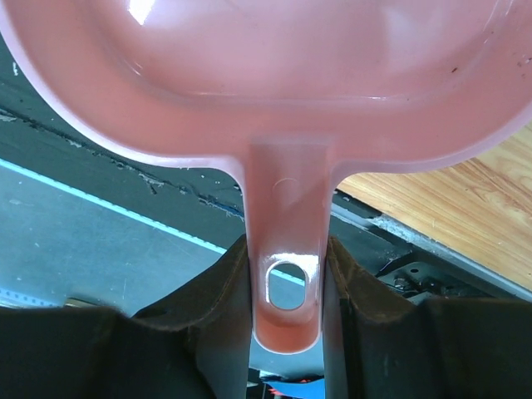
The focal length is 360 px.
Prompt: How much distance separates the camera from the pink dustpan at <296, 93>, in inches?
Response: In camera coordinates, the pink dustpan at <296, 93> has a depth of 4.6 in.

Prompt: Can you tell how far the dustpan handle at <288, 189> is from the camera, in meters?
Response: The distance between the lens and the dustpan handle at <288, 189> is 0.109 m.

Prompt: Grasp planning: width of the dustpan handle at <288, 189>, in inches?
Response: A grasp on the dustpan handle at <288, 189> requires a jaw opening of about 1.0 in.

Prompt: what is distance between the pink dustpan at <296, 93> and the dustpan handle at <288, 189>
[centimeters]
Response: The 3D distance between the pink dustpan at <296, 93> and the dustpan handle at <288, 189> comes to 3.3 cm.

